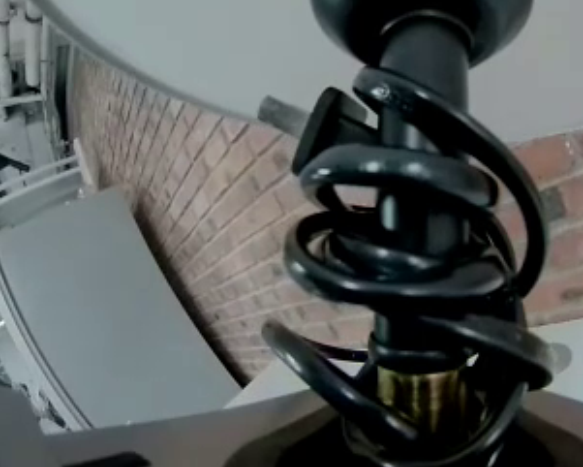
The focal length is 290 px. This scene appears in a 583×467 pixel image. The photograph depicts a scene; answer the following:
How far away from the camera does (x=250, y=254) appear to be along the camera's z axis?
75.7 centimetres

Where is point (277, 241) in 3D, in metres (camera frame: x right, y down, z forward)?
(-0.029, 0.016, 0.654)

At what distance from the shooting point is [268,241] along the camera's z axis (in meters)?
0.679

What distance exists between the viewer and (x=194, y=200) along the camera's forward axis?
86.0cm

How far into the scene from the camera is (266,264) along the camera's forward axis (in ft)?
2.379

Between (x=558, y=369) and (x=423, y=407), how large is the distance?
318 millimetres

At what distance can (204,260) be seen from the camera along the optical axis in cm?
98.2

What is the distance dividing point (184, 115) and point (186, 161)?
123mm

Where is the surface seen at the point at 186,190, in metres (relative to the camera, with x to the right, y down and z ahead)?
(-0.299, -0.117, 0.876)

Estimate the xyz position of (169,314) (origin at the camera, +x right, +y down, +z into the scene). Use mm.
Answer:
(-458, 290, 1124)

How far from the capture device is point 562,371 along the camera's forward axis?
214mm

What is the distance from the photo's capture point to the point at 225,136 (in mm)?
643

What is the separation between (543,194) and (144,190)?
1240 mm

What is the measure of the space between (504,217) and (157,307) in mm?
1149

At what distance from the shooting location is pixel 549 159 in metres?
0.224

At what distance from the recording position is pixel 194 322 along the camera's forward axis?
4.524ft
